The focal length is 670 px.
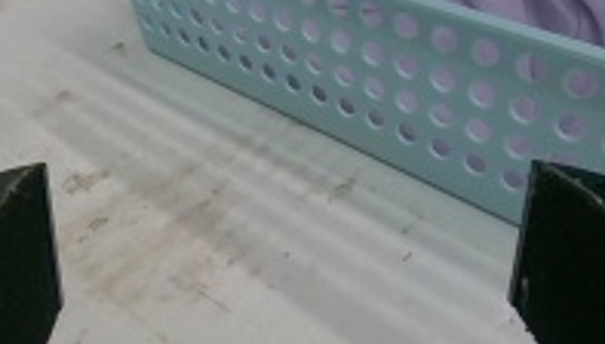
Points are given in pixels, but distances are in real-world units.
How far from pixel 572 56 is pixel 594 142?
29 millimetres

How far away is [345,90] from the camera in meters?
0.278

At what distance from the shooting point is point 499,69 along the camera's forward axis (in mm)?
222

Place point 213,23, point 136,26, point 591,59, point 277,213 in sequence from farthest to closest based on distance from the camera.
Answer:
point 136,26 > point 213,23 > point 277,213 > point 591,59

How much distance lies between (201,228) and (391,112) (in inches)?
3.45

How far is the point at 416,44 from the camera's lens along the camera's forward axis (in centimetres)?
24.0

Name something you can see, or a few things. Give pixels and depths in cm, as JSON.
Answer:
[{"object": "basket", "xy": [440, 59], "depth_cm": 23.7}]

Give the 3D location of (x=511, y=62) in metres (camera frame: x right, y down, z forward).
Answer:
(0.064, -0.033, 0.219)

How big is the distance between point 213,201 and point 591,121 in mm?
144

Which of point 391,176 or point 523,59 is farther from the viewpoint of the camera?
point 391,176

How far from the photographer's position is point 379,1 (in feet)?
0.784

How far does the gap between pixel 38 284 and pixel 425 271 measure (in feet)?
0.554

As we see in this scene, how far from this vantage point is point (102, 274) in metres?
0.252

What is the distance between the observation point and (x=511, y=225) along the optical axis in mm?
257

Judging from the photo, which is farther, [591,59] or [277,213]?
[277,213]

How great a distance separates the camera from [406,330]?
0.736ft

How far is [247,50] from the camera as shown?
0.310 meters

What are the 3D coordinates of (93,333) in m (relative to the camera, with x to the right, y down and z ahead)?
(-0.076, 0.058, 0.231)
